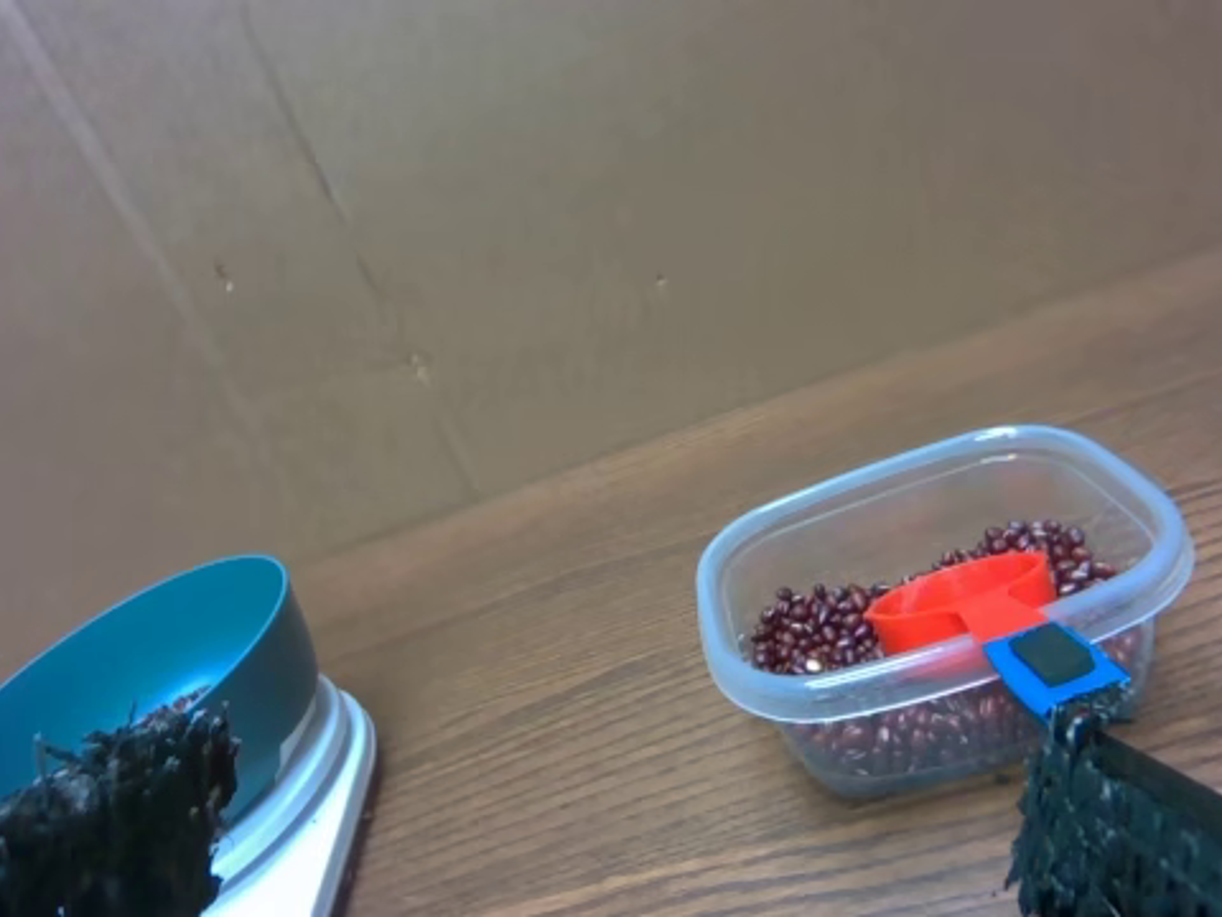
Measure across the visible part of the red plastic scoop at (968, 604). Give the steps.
Real size ~ 6.2 cm
Edges: (876, 632), (1052, 579)
Size in pixels = sqrt((1052 - 876)**2 + (632 - 579)**2) = 184 px
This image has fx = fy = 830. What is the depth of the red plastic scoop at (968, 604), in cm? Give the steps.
Distance = focal length * real size / size in pixels = 830 * 6.2 / 184 = 28.0 cm
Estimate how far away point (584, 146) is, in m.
0.55
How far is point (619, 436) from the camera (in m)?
0.63
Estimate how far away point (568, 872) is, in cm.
31.3
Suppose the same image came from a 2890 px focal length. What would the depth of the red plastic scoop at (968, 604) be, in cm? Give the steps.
Distance = focal length * real size / size in pixels = 2890 * 6.2 / 184 = 97.4 cm
